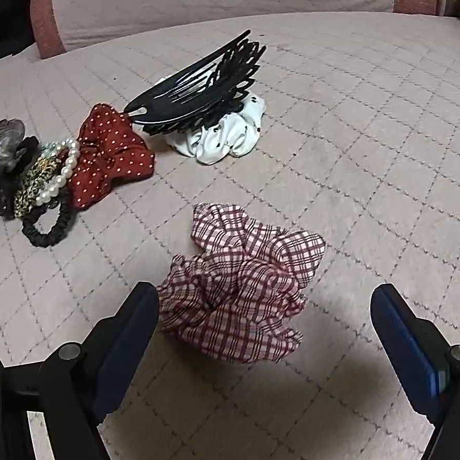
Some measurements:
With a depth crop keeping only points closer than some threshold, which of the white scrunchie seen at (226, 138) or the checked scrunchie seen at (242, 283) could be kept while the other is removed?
the checked scrunchie
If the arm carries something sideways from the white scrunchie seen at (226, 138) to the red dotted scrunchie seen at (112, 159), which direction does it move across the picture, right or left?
left
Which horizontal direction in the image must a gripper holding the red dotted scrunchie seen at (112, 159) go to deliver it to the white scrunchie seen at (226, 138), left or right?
right
